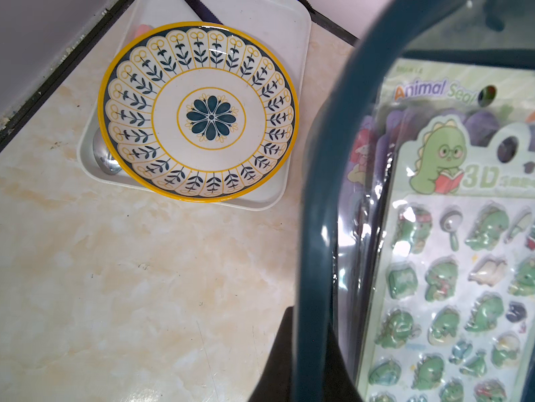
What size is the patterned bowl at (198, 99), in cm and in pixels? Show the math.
Physical size ≈ 20.8 cm
Edge pixels: (198, 22), (198, 201)
Size in pixels = 201 - 22 = 179 px
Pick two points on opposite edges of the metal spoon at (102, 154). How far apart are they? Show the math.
Physical size ≈ 4.3 cm
Edge pixels: (93, 137), (114, 174)
Size in pixels = sqrt((114 - 93)^2 + (174 - 137)^2) = 43 px
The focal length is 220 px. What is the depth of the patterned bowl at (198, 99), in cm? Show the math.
Depth = focal length * physical size / size in pixels = 220 * 20.8 / 179 = 25.6 cm
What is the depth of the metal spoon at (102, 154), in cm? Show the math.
Depth = focal length * physical size / size in pixels = 220 * 4.3 / 43 = 22.0 cm
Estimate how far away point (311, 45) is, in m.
0.34
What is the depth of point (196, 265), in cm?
24.2
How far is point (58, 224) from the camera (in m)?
0.22
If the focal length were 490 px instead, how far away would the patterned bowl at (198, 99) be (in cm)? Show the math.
Depth = focal length * physical size / size in pixels = 490 * 20.8 / 179 = 56.9 cm
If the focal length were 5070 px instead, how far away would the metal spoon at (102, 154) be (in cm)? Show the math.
Depth = focal length * physical size / size in pixels = 5070 * 4.3 / 43 = 507.0 cm
